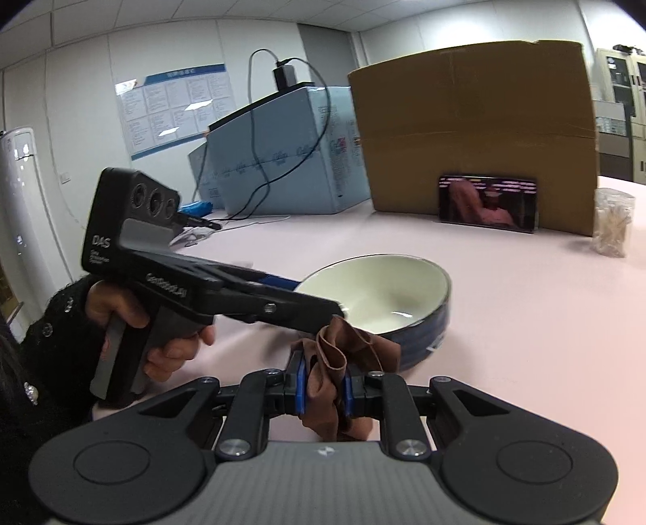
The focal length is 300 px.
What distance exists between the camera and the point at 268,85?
117.05 inches

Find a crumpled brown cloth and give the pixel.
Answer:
(343, 360)

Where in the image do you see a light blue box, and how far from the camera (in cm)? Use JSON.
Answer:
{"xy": [283, 154], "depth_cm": 65.9}

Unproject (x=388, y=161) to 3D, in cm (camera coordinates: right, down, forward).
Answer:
(11.9, -23.3, 52.1)

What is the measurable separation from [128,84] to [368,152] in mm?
2945

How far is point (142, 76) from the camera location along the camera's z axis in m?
2.01

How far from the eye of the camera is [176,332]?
0.643 feet

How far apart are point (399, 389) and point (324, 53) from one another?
4.66m

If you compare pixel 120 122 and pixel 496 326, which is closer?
pixel 496 326

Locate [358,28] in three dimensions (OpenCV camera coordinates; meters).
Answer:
(0.518, -3.942, 3.332)

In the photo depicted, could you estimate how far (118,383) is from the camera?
0.634 feet

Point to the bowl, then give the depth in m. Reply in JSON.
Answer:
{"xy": [388, 299], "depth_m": 0.257}

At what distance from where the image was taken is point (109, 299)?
170mm

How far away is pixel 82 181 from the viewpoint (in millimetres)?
1913

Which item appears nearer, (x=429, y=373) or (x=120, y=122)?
(x=429, y=373)

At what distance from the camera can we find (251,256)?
519mm

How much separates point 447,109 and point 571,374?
1.383 feet

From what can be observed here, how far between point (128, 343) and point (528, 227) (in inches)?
19.64

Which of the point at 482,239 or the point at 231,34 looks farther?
the point at 231,34

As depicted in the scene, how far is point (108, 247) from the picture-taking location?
15.8cm
